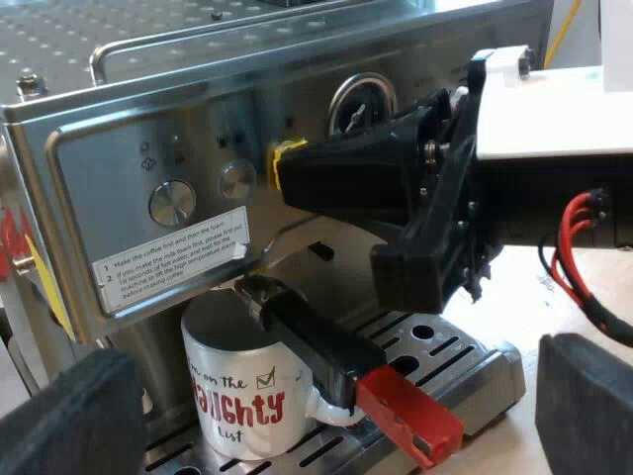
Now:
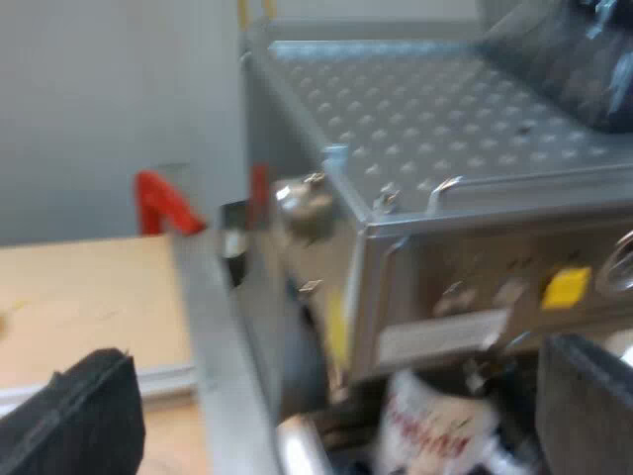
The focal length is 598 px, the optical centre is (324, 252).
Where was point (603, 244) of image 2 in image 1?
[318, 106]
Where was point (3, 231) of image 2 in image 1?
out of view
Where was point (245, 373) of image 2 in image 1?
hidden
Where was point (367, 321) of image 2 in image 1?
[64, 253]
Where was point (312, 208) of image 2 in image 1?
out of view
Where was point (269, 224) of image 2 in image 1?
out of view
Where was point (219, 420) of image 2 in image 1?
out of view
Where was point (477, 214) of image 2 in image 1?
[146, 78]
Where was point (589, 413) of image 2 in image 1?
on the gripper
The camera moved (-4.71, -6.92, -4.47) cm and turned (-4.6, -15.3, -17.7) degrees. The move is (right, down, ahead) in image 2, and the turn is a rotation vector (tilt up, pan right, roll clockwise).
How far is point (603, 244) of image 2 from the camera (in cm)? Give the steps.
In image 1: (318, 106)
Lens distortion: small
Without the rotation = (318, 106) rotated by (4.6, 15.3, 17.7) degrees = (537, 78)
Disparity in y = 78 - 244 = -166 px
Pixels from centre = 78 - 252 = -174 px
Depth = (focal length × move down - pixels from centre × move ahead) / disparity = (598 × (-6.92) - (-174) × (-4.47)) / (-166) = (-4138.16 - 777.78) / (-166) = -4915.94 / (-166) = 29.6 cm
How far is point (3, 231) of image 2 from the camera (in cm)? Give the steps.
In image 1: out of view, so can't triangulate
Estimated depth ≈ 85.0 cm
